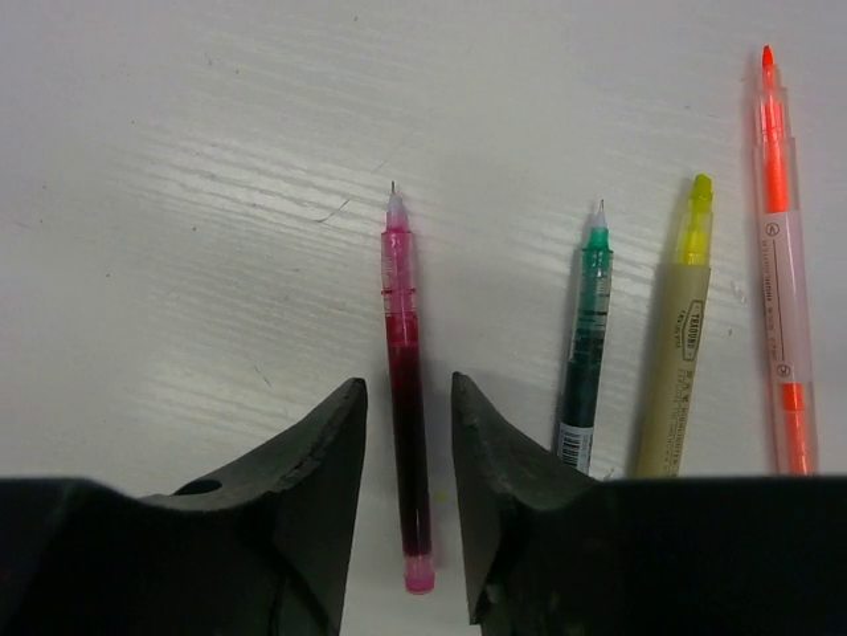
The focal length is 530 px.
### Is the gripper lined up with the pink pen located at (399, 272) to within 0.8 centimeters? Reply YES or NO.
NO

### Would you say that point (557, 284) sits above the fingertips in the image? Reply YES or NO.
YES

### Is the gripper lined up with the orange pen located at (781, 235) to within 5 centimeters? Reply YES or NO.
NO

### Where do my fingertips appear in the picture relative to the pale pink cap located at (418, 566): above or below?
above

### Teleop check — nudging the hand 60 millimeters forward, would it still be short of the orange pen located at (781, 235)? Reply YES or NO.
NO

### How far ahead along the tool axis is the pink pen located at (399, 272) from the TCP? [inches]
1.1 inches

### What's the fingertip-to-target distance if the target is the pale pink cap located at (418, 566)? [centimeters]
5.6 centimeters

